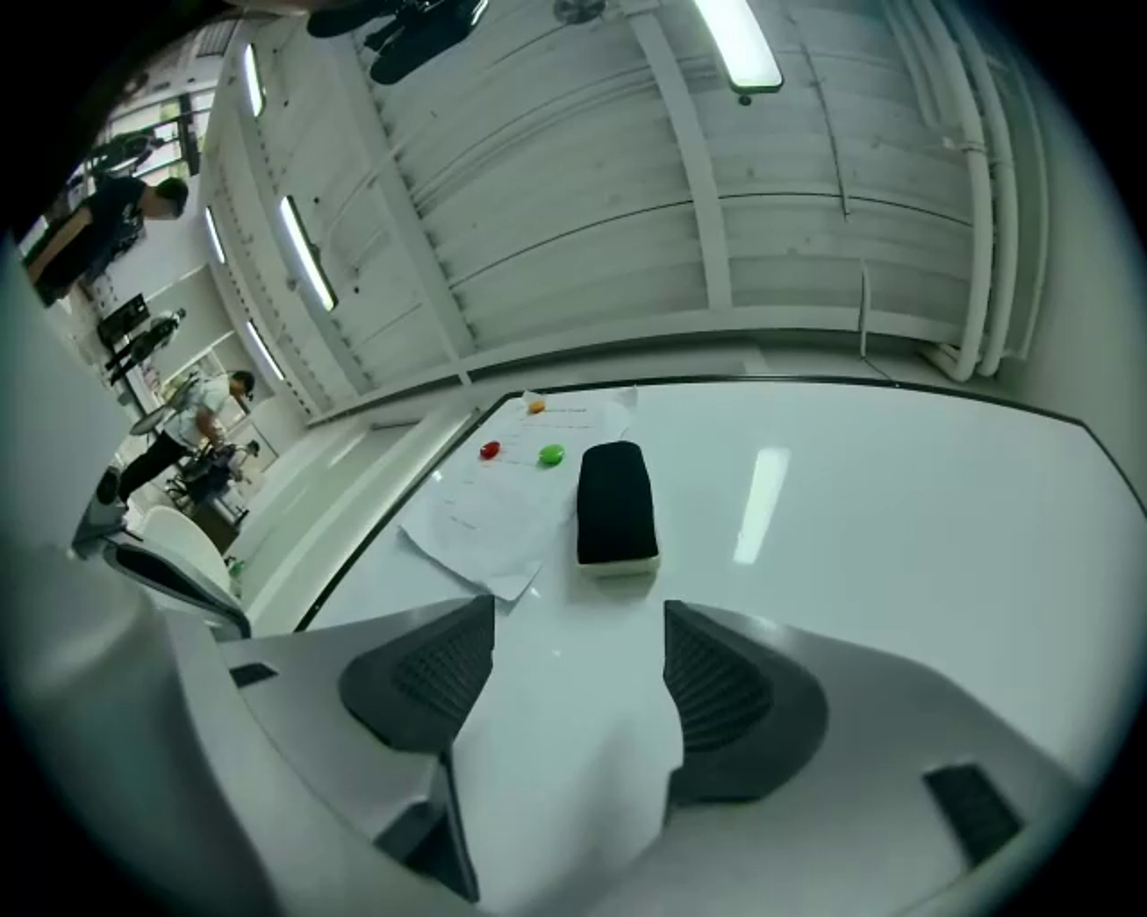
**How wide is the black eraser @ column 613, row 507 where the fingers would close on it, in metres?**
It's about 0.053 metres across.

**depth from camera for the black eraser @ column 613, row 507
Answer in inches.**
7.1 inches.

